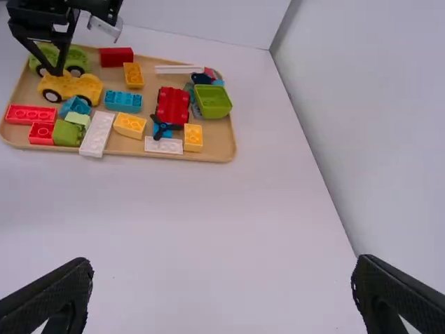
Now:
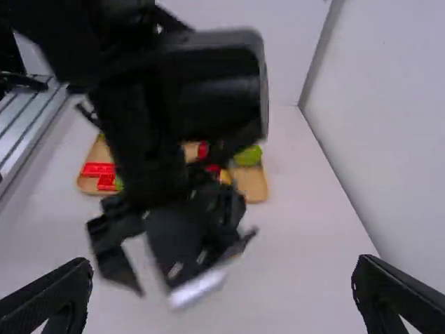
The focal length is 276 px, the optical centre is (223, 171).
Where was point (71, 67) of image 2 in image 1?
moved
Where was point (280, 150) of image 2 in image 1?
[249, 102]
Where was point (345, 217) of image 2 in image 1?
[311, 181]
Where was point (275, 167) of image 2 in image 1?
[244, 122]
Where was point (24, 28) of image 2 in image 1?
moved
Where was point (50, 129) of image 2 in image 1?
out of view
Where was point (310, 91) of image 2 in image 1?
[285, 35]
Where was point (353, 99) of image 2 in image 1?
[334, 52]
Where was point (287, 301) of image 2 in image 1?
[254, 270]
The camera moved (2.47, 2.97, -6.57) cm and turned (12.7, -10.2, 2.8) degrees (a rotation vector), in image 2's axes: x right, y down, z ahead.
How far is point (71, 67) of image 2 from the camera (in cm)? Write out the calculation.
Same point in image 1: it moved, so can't triangulate
Estimated depth ≈ 15.4 cm
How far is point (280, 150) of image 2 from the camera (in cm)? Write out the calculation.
Same point in image 1: (249, 102)
Lens distortion: small
Without the rotation = (249, 102) rotated by (-12.7, 10.2, -2.8) degrees = (297, 161)
Parallax in x = 297 − 280 = 17 px
Pixels from centre = 297 − 223 = 74 px
Depth = (focal length × move right − pixels from centre × move ahead) / parallax = (276 × 2.47 − 74 × (-6.57)) / 17 = (681.72 − (-486.18)) / 17 = 1167.9 / 17 = 68.7 cm
